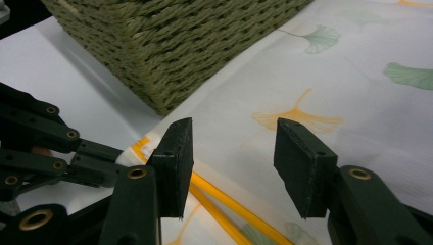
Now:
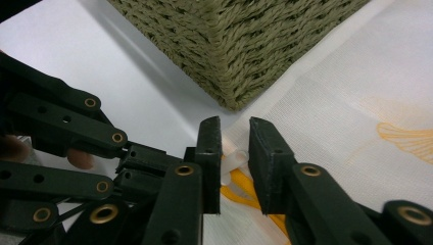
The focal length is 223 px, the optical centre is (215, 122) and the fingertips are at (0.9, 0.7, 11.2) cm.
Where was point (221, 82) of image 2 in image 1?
[151, 95]
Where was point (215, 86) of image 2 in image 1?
[151, 99]
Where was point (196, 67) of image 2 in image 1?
[138, 86]
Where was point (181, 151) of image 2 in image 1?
[123, 147]
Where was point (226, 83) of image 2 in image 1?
[155, 95]
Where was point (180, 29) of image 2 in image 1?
[121, 59]
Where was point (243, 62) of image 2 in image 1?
[167, 81]
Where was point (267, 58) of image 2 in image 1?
[187, 78]
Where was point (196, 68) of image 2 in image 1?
[138, 87]
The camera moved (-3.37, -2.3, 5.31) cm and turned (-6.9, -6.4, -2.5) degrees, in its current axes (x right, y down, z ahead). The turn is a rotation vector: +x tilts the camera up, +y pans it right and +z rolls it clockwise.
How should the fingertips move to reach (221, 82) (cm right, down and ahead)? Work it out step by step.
Match in image 1: (151, 95)
Lens distortion: small
With the camera's turn undone = (151, 95) rotated by (6.9, 6.4, 2.5) degrees = (178, 66)
Shift in x = 178 − 221 = -43 px
Pixels from centre = 178 − 215 = -37 px
Depth = (focal length × move right − pixels from centre × move ahead) / shift = (223 × (-3.37) − (-37) × 5.31) / (-43) = (-751.51 − (-196.47)) / (-43) = -555.04 / (-43) = 12.9 cm
Right of the camera = (x − centre x) × depth / focal length = (221 − 215) × 12.9 / 223 = 0.3 cm
Down from the camera = (y − centre y) × depth / focal length = (82 − 122) × 12.9 / 223 = -2.3 cm
Offset = (right, down, depth) − fingertips = (0.3, -2.3, 12.9) − (0.9, 0.7, 11.2) = (-0.6, -3.0, 1.7) cm
Would closing now pinch that exact spot? no
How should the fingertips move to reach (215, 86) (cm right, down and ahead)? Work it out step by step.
Match in image 1: (151, 99)
Lens distortion: small
With the camera's turn undone = (151, 99) rotated by (6.9, 6.4, 2.5) degrees = (178, 70)
Shift in x = 178 − 215 = -37 px
Pixels from centre = 178 − 215 = -37 px
Depth = (focal length × move right − pixels from centre × move ahead) / shift = (223 × (-3.37) − (-37) × 5.31) / (-37) = (-751.51 − (-196.47)) / (-37) = -555.04 / (-37) = 15.0 cm
Right of the camera = (x − centre x) × depth / focal length = (215 − 215) × 15.0 / 223 = 0.0 cm
Down from the camera = (y − centre y) × depth / focal length = (86 − 122) × 15.0 / 223 = -2.4 cm
Offset = (right, down, depth) − fingertips = (0.0, -2.4, 15.0) − (0.9, 0.7, 11.2) = (-0.9, -3.1, 3.8) cm
Would closing now pinch that exact spot? no
